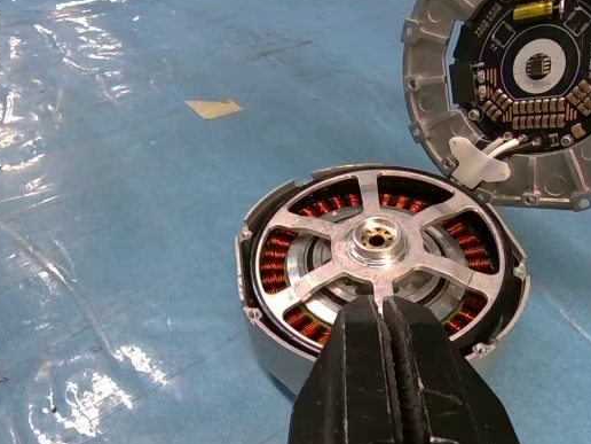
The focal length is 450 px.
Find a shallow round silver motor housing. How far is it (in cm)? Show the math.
Pixel: (383, 232)
Edge pixels: (240, 290), (523, 251)
Apparent size = √((523 - 240)² + (290 - 251)²) = 286 px
Actual size ≈ 8.7 cm
Depth = focal length × actual size / apparent size = 450 × 8.7 / 286 = 13.7 cm
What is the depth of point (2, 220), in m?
0.199
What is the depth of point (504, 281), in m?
0.130
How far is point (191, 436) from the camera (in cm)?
13.8
